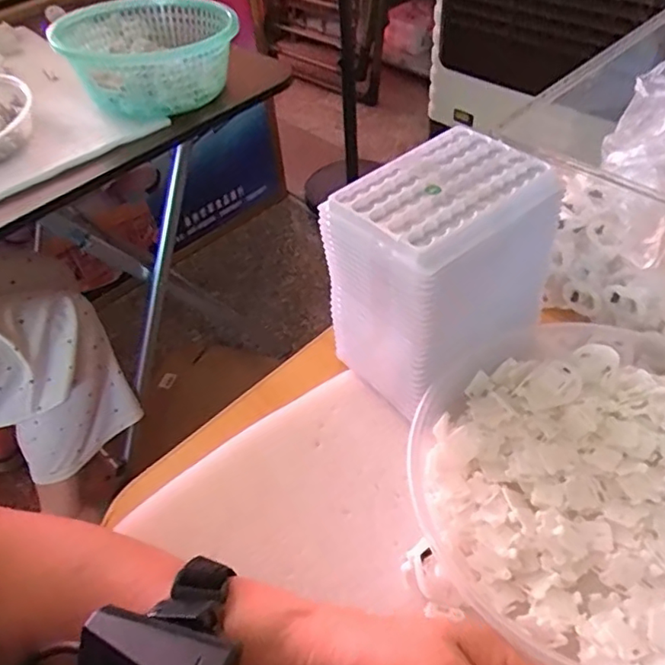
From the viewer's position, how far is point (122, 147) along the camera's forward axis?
0.743 metres

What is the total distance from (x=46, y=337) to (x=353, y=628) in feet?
2.448

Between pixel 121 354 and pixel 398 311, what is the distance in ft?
4.317

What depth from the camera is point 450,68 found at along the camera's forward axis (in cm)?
131.0

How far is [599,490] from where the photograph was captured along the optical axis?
1.168 ft

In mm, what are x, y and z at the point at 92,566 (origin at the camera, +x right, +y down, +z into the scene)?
(-124, 121, 292)

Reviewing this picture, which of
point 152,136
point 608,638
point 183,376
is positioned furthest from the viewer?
point 183,376

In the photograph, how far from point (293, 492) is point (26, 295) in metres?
0.718

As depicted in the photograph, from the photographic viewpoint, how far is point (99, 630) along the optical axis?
9.62 inches

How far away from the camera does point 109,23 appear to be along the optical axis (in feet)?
2.769

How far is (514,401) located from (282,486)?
6.74 inches

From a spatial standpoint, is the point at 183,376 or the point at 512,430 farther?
the point at 183,376

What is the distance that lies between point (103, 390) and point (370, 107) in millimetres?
1509

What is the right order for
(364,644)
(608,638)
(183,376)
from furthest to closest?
(183,376) > (608,638) > (364,644)

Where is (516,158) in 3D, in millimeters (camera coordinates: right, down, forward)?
(116, -109, 361)

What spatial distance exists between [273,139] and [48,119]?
849 millimetres

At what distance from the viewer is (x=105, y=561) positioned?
295 millimetres

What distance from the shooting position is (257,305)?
5.119 ft

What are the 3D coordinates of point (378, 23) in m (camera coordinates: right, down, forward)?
(0.160, -1.060, 1.994)

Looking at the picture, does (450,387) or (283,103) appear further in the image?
(283,103)

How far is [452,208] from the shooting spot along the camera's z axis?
0.336 metres

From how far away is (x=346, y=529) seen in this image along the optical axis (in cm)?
35.3

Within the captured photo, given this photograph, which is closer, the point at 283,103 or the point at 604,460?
the point at 604,460
